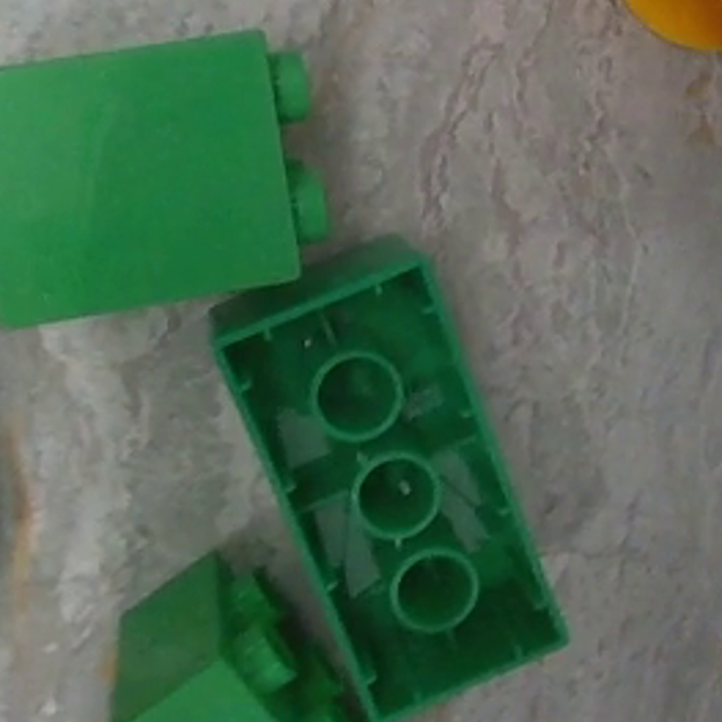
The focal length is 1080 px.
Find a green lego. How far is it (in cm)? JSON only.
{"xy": [133, 177], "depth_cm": 13.0}
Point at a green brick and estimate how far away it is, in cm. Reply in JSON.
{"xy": [352, 385], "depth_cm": 15.6}
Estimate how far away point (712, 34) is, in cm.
16.4
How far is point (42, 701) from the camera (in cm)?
17.3
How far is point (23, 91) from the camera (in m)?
0.126
